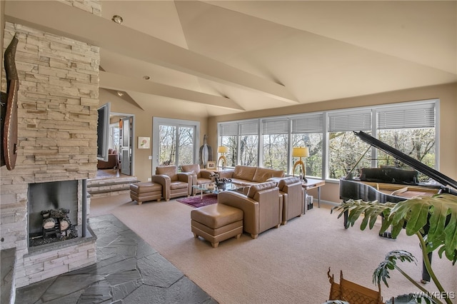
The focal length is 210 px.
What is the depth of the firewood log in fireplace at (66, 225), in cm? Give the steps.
Endpoints: (65, 217), (65, 230)
True size: about 17.3 cm
Size in the image = 230 - 217 = 13 px
Depth = focal length * true size / size in the image = 210 * 17.3 / 13 = 279.5 cm
